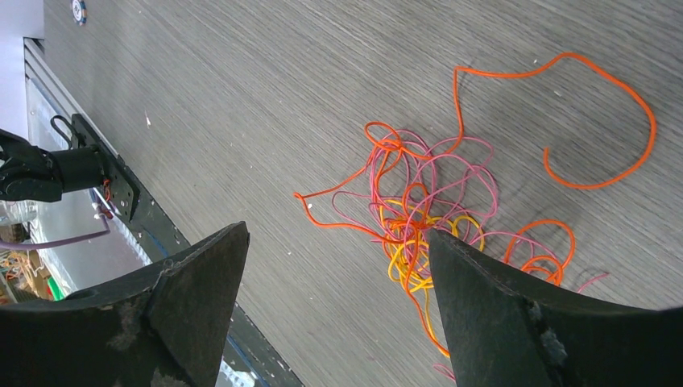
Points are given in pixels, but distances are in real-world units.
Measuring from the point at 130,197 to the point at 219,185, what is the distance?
211 millimetres

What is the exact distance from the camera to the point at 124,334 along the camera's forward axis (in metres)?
0.07

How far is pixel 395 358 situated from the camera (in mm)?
304

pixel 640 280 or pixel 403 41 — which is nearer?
pixel 640 280

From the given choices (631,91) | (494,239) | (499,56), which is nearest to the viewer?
(631,91)

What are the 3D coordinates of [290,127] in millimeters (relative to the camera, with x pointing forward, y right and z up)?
(311, -47, 60)

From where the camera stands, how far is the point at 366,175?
277 millimetres

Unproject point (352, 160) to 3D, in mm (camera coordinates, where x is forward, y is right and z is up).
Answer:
(281, 7, 28)

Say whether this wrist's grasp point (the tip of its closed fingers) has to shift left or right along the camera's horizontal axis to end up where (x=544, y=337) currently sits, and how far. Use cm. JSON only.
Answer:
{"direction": "right", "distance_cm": 4.1}

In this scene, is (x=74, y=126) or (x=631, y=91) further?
(x=74, y=126)

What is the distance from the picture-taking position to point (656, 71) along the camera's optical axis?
0.548ft

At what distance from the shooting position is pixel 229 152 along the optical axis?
1.208 feet

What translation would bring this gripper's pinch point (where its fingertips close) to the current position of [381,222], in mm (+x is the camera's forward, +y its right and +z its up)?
(126, 33, -5)

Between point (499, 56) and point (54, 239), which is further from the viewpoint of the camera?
point (54, 239)

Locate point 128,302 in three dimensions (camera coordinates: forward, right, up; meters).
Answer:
(0.068, -0.043, -0.021)

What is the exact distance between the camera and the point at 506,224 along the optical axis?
0.735ft

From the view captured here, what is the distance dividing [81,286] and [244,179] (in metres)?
0.69

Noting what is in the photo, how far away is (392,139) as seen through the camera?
25.5 centimetres

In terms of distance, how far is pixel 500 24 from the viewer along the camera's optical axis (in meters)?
0.20

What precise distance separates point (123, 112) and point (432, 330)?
0.48 meters

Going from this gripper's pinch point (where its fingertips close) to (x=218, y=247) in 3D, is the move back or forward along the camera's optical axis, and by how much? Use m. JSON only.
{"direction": "back", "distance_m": 0.032}

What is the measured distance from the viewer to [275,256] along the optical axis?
36.4 centimetres

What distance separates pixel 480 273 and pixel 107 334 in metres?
0.09

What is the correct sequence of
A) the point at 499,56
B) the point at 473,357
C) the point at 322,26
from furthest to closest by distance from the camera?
1. the point at 322,26
2. the point at 499,56
3. the point at 473,357

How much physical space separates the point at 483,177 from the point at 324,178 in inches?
5.20

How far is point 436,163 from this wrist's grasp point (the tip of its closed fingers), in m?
0.12

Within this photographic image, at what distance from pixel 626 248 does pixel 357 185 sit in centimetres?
17.7
